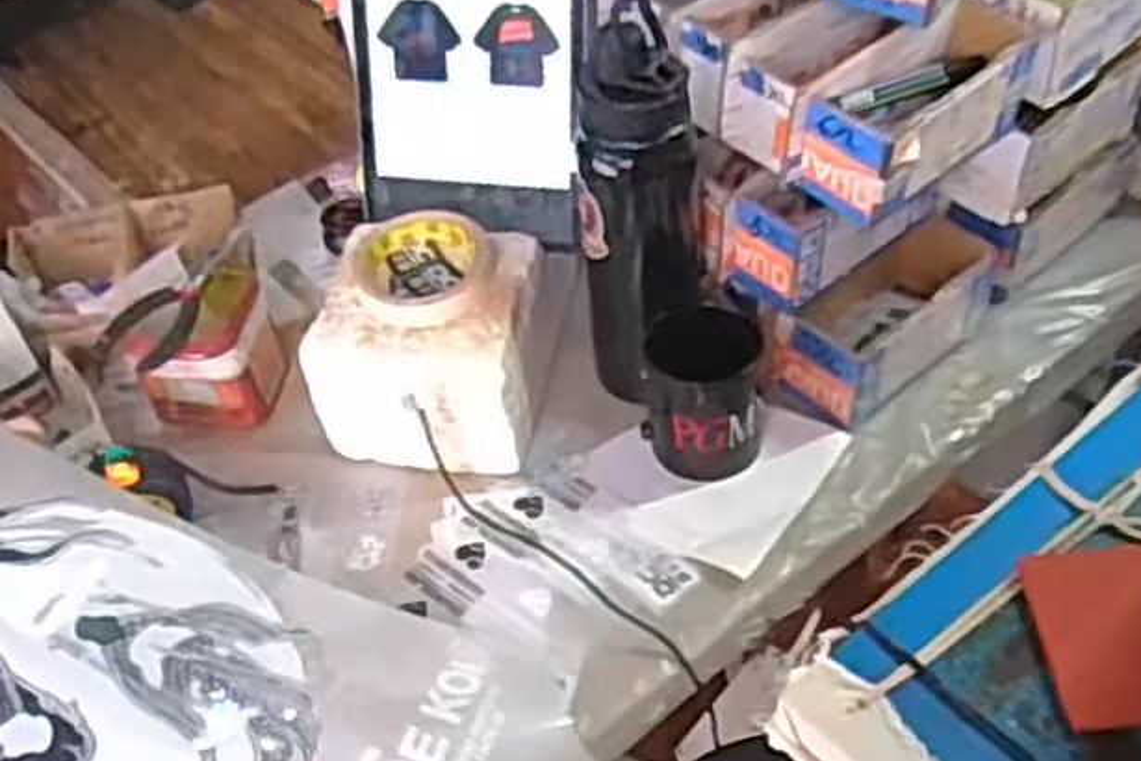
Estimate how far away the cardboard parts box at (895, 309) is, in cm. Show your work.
Endpoints: (781, 392), (993, 252)
Physical span ≈ 18.6 cm
Span in pixels = √((993 − 781)² + (392 − 252)²) = 254 px
Focal length ≈ 1240 px
Distance from the camera = focal length × physical span ÷ span in pixels = 1240 × 18.6 ÷ 254 = 90.8 cm
